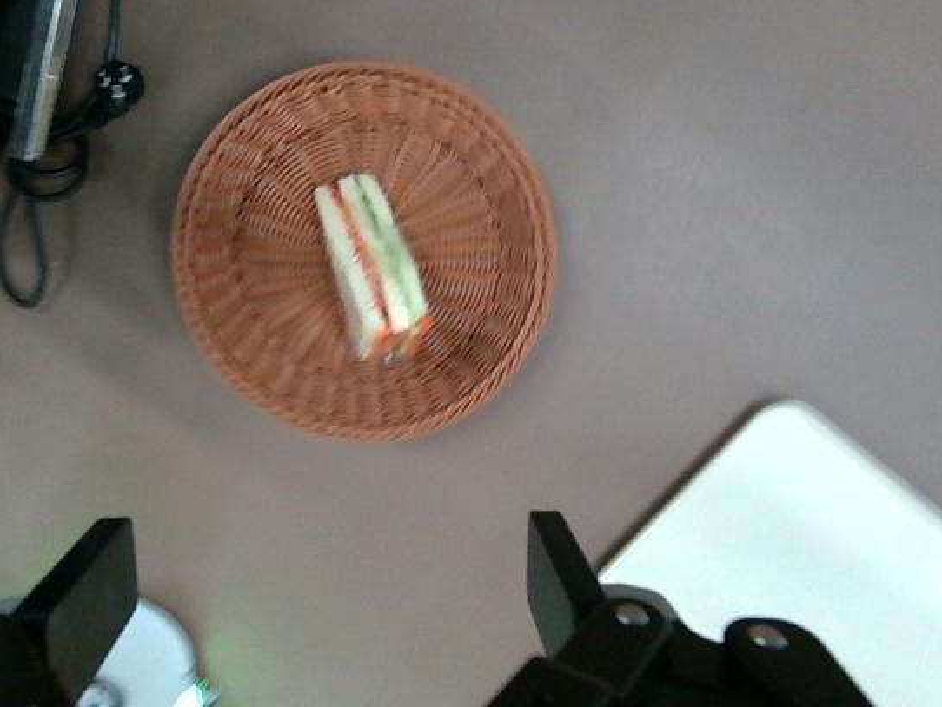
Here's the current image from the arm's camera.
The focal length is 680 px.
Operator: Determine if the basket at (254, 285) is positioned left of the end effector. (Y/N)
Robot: Y
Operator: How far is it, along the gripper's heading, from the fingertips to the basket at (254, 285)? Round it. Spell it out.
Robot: Sixteen inches
